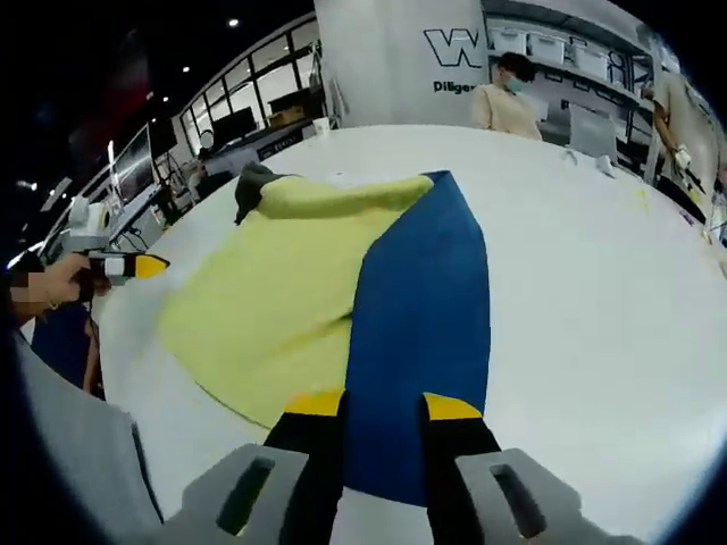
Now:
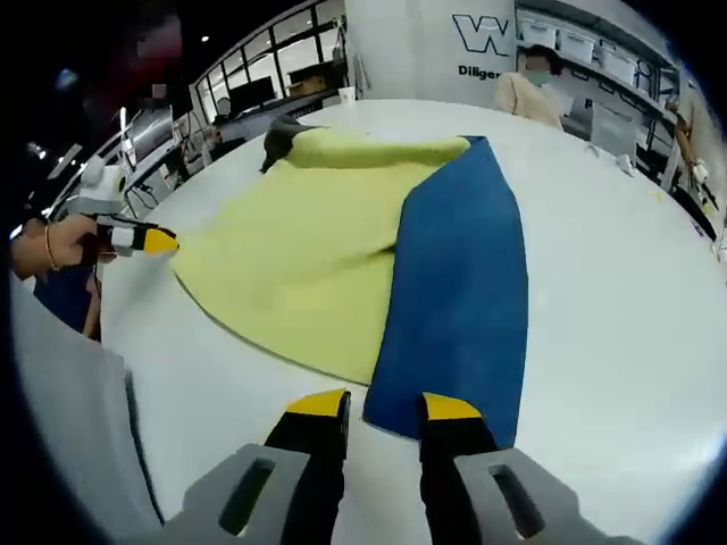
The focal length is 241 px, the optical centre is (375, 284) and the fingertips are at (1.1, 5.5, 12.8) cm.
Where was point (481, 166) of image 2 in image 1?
[444, 205]
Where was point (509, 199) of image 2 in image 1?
[474, 239]
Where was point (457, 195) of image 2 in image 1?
[420, 241]
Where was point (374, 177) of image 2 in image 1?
[339, 229]
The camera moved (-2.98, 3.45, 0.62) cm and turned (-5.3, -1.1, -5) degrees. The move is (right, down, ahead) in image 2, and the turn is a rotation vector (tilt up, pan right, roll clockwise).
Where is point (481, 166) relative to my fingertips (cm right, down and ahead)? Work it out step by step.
Match in image 1: (444, 205)
Lens distortion: too large to triangulate
Depth by eye ≈ 23.0 cm
Right of the camera ≈ 11.9 cm
Down from the camera ≈ -13.4 cm
From the fingertips = (right, down, depth) - fingertips = (11.9, -13.4, 23.0) - (1.1, 5.5, 12.8) = (10.8, -18.9, 10.2) cm
If I closed now, would that point be between the fingertips? no
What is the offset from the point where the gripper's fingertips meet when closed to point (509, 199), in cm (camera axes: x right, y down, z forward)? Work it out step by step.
Match in image 1: (474, 239)
Lens distortion: too large to triangulate
Depth by eye ≈ 21.8 cm
Right of the camera ≈ 14.3 cm
Down from the camera ≈ -9.2 cm
From the fingertips = (right, down, depth) - fingertips = (14.3, -9.2, 21.8) - (1.1, 5.5, 12.8) = (13.2, -14.7, 9.0) cm
If I closed now, would that point be between the fingertips? no
